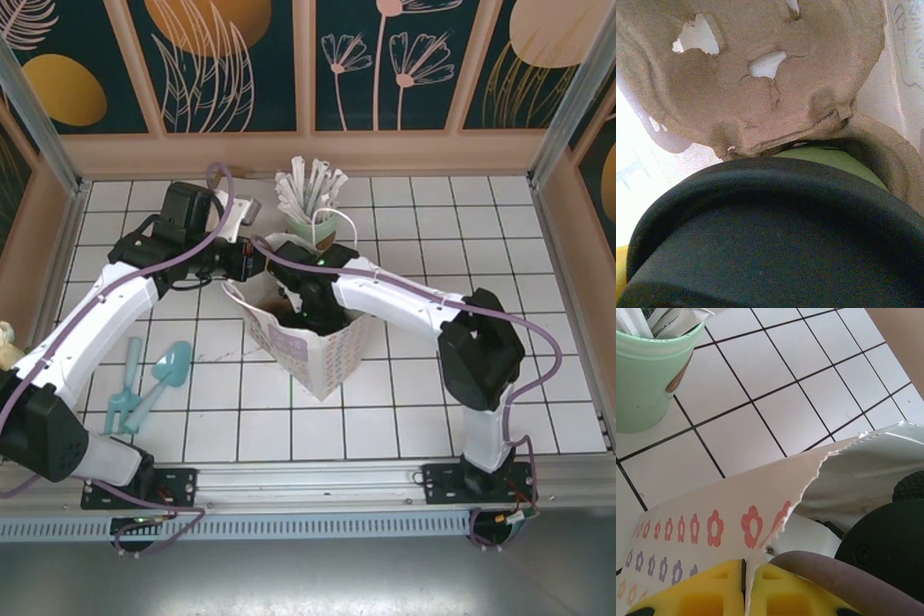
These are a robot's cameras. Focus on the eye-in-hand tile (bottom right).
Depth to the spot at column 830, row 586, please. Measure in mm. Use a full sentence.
The distance from the camera to the spot at column 830, row 586 is 70 mm.
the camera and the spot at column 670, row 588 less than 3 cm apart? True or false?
False.
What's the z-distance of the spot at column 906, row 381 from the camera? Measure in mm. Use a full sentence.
In this image, the depth of the spot at column 906, row 381 is roughly 639 mm.
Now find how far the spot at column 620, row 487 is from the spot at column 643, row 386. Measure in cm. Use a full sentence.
A string stretched from the spot at column 643, row 386 to the spot at column 620, row 487 would measure 11.7 cm.
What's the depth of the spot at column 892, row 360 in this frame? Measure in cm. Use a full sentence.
The spot at column 892, row 360 sits 63.8 cm from the camera.
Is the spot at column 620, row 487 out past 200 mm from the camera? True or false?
True.
